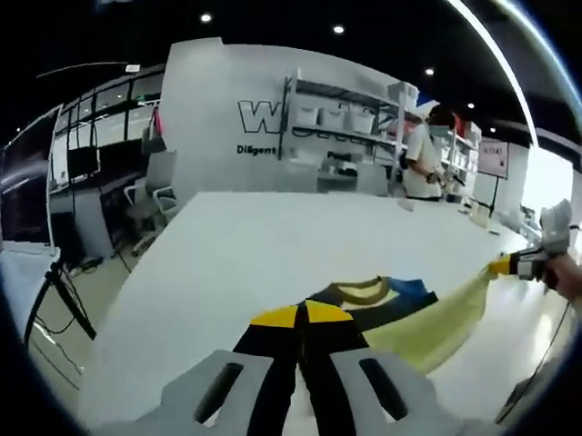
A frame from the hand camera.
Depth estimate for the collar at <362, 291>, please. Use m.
About 0.350 metres from the camera.
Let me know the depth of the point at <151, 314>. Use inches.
Close to 9.0 inches.
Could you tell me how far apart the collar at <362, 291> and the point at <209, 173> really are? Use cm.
251.1 centimetres or so.
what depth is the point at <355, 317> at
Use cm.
Close to 28.6 centimetres.
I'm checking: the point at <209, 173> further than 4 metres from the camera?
no
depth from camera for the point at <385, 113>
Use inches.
The depth is 106.5 inches.
